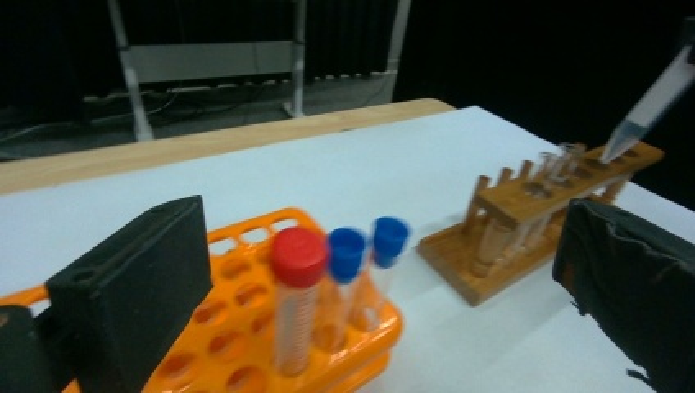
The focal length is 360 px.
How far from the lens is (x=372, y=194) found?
37.4cm

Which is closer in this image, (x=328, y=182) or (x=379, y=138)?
(x=328, y=182)

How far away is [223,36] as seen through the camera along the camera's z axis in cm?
183.7

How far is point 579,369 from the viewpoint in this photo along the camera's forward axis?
0.237m

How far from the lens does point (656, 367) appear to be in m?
0.062

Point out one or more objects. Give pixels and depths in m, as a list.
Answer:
- red-capped tube (297, 298): 0.127 m

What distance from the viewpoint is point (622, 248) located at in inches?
2.63

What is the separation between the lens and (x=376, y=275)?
16.3 centimetres

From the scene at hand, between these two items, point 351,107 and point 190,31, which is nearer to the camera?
point 190,31

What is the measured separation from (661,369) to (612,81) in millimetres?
1053

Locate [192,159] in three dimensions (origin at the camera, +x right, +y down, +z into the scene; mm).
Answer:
(-184, -44, 420)

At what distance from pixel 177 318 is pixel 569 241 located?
8.7 cm

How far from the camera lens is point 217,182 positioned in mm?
357

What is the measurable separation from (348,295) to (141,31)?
1.901m

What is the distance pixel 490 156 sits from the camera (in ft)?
1.563

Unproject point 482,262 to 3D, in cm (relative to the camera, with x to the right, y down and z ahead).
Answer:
(10.2, 4.9, 26.7)

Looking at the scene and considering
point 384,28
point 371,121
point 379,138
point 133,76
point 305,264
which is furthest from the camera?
point 384,28

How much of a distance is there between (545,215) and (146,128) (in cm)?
168.9
